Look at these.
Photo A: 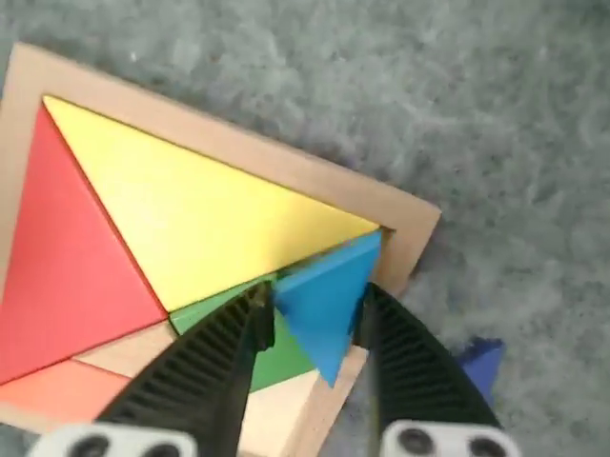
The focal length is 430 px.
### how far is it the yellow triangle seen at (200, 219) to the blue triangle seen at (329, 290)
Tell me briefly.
Roughly 41 mm in a straight line.

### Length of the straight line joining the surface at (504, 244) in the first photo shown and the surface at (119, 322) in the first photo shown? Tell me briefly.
Around 119 mm.

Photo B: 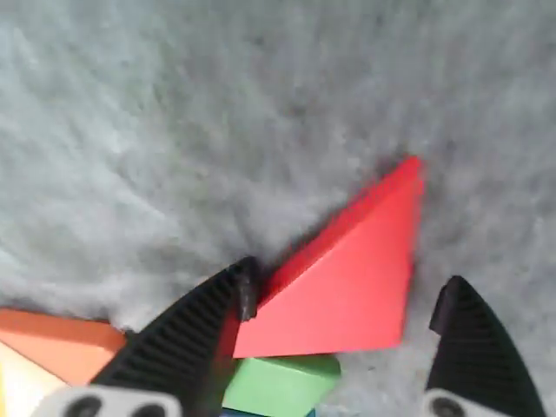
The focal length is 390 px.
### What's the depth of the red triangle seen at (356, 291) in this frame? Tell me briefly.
Depth: 113 mm.

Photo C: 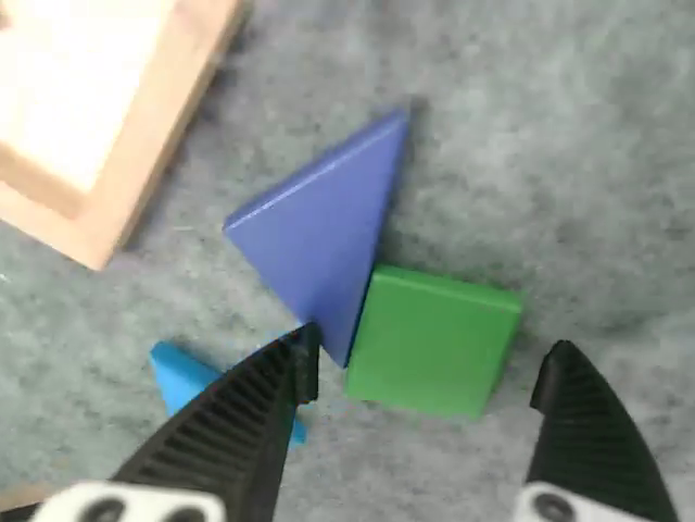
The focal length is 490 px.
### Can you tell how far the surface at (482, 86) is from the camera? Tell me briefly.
95 mm, roughly.

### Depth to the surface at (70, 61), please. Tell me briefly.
Roughly 94 mm from the viewpoint.

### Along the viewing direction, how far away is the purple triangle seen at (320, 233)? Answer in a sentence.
I'd say 103 mm.

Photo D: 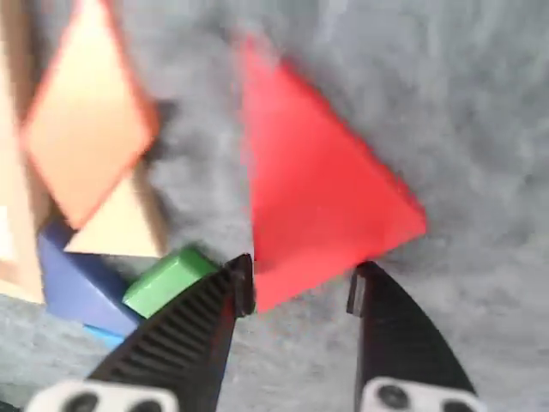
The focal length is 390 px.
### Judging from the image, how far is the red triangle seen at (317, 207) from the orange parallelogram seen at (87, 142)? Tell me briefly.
Approximately 63 mm.

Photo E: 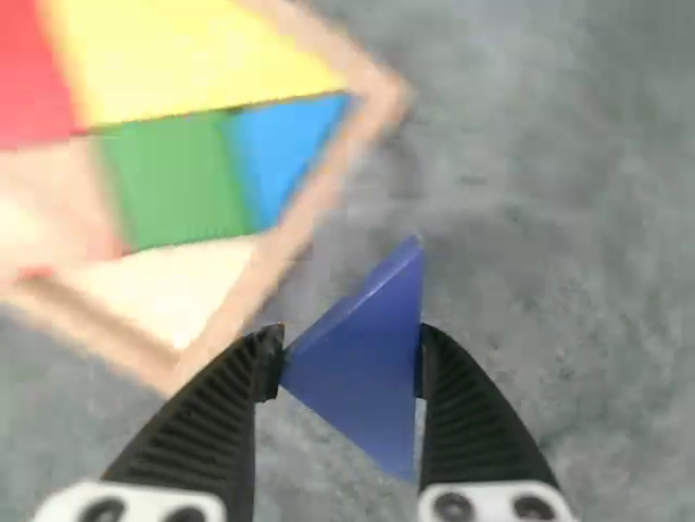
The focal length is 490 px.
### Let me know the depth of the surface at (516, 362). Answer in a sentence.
It's roughly 171 mm from the lens.

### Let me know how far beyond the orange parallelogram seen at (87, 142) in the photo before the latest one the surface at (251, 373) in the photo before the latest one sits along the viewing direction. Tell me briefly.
72 mm more distance.

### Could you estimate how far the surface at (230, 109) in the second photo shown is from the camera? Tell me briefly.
Depth: 88 mm.

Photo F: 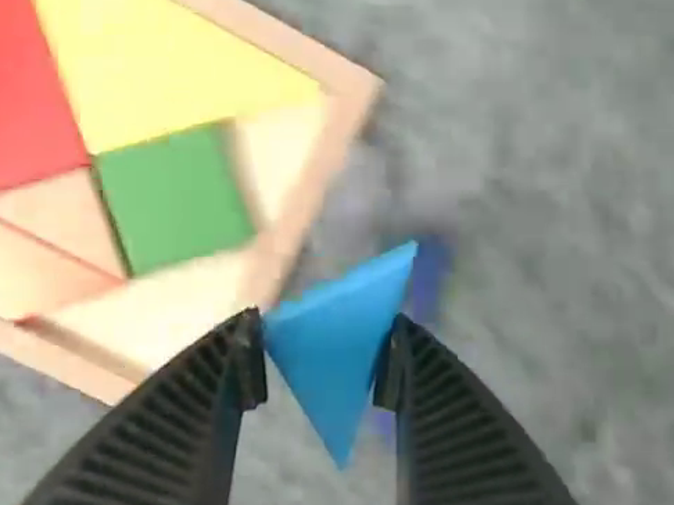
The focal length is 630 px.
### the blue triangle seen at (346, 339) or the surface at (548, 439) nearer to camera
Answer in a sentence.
That's the blue triangle seen at (346, 339).

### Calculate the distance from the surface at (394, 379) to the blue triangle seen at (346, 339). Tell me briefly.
Somewhere around 12 mm.

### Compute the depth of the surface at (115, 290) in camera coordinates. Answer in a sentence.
It's about 186 mm away.

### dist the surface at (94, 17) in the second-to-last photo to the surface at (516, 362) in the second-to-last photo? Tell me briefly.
About 163 mm, straight-line.

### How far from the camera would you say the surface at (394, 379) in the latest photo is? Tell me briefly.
115 mm or so.

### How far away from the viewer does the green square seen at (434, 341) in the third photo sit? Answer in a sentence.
It's roughly 111 mm from the lens.

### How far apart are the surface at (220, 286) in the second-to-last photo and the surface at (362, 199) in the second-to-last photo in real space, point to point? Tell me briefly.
Roughly 51 mm.

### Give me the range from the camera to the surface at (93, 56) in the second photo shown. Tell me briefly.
82 mm from the camera.

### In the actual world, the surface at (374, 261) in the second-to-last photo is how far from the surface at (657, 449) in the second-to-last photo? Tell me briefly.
About 132 mm, straight-line.

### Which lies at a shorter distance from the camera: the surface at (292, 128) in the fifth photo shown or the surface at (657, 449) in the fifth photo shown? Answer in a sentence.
The surface at (292, 128) in the fifth photo shown is closest.

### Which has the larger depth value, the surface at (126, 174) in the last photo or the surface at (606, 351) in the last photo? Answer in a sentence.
It's the surface at (606, 351) in the last photo.

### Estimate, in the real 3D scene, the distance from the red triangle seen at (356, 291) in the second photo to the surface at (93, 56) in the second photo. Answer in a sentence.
The distance is about 88 mm.

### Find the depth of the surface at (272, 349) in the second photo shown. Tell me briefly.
Estimated at 123 mm.

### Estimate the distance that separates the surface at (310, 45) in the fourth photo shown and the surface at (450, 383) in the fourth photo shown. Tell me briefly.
Straight line: 75 mm.

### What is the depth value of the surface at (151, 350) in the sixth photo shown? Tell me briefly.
Looks like 189 mm.

